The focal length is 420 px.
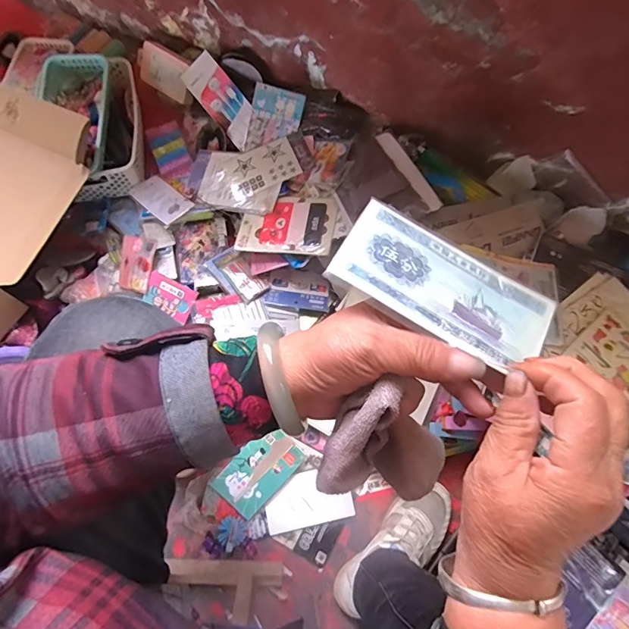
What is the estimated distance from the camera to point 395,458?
31.6cm

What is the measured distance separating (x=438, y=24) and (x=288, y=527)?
0.830 metres

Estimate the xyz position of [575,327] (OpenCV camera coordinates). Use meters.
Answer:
(0.395, 0.019, 0.641)

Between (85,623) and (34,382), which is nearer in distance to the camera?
(85,623)

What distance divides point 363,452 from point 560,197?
0.748 metres

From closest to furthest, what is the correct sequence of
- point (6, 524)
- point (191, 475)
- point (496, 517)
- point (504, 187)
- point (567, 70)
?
point (496, 517), point (6, 524), point (567, 70), point (191, 475), point (504, 187)

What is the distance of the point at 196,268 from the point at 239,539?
480 mm

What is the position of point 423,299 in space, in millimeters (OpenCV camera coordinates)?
(64, -9, 248)

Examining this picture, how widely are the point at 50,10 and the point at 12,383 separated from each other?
3.822ft

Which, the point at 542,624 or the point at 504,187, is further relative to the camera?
the point at 504,187

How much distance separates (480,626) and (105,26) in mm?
1266

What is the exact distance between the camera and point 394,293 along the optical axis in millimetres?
244

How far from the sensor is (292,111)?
814 millimetres

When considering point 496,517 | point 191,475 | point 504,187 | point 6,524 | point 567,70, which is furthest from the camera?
point 504,187

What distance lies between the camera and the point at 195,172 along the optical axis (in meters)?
0.859

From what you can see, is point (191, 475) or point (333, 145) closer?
point (191, 475)

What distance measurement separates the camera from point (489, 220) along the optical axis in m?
0.725

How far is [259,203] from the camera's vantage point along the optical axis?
0.802 meters

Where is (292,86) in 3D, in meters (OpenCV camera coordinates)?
(-0.044, -0.467, 0.866)

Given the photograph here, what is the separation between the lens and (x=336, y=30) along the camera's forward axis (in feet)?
2.368

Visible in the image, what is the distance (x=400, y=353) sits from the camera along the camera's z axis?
0.227 metres

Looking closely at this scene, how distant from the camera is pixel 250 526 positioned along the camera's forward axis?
0.712 meters

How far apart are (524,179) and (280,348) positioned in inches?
28.11
